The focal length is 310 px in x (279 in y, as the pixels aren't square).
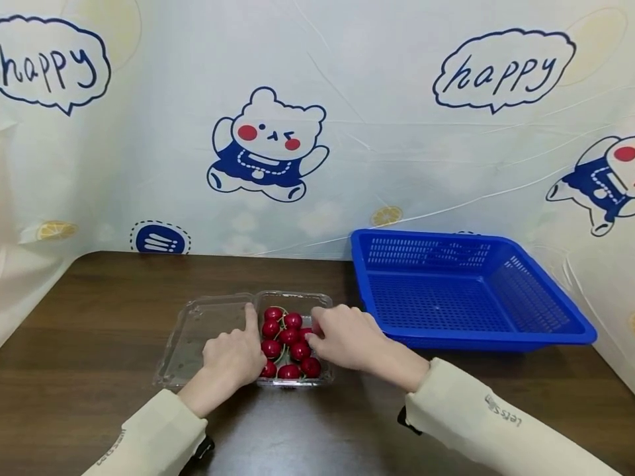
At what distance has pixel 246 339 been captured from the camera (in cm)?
41.7

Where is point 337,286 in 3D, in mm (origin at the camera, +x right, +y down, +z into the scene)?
(42, 112, 656)

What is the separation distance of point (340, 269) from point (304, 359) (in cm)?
28.2

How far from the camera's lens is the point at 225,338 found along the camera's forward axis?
1.366 ft

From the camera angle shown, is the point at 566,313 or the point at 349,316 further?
the point at 566,313

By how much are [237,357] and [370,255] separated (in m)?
0.371

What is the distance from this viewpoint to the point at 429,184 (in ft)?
1.882

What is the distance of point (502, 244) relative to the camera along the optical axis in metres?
0.657

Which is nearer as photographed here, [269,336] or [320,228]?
[269,336]

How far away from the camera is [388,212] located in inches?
24.32

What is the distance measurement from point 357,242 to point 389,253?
107 millimetres

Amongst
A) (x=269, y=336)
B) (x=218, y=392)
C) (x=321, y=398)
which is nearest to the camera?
(x=218, y=392)

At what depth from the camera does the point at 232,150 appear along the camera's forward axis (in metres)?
0.498

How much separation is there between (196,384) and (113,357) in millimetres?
212

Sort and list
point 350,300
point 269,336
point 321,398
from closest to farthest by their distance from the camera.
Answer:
point 321,398 → point 269,336 → point 350,300

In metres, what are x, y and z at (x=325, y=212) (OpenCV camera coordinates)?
(0.016, -0.056, 0.606)

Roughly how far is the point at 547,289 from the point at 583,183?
23.1 cm

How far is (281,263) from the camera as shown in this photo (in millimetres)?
713

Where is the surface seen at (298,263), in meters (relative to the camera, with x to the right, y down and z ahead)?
(-0.044, 0.066, 0.723)

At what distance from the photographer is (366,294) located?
490 mm

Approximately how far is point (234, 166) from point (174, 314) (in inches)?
12.01

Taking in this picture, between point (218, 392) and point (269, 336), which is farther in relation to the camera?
point (269, 336)

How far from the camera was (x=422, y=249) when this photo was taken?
672 millimetres
